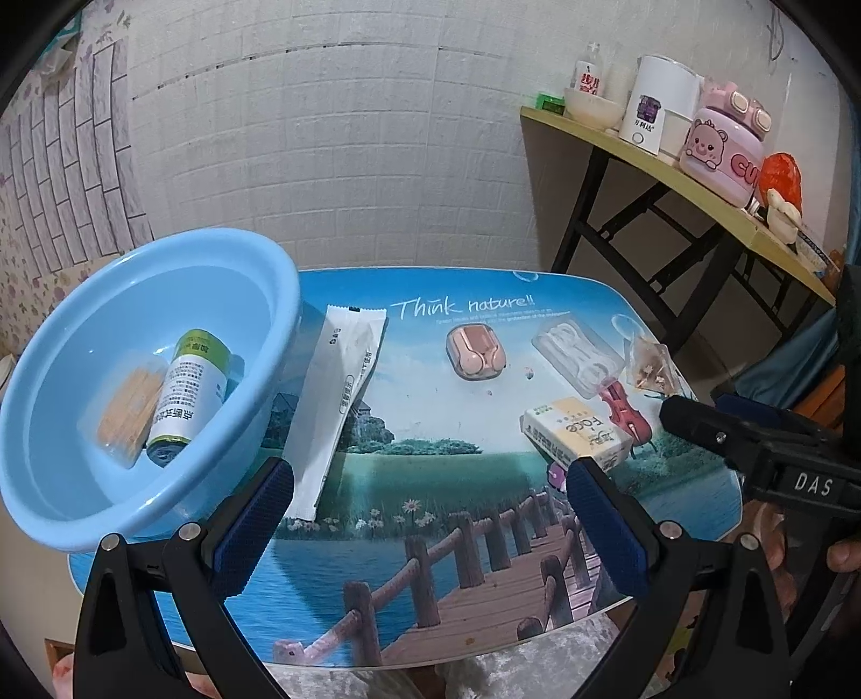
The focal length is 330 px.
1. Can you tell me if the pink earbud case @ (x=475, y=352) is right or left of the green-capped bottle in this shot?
right
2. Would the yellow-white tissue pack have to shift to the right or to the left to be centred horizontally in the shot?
left
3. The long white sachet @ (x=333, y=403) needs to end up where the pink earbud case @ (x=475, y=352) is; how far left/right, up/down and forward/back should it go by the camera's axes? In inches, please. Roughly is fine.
4 to the right; 1 up; 1 forward
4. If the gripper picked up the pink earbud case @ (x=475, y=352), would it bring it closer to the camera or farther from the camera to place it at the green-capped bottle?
closer
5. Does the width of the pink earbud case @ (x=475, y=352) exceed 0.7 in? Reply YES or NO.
YES
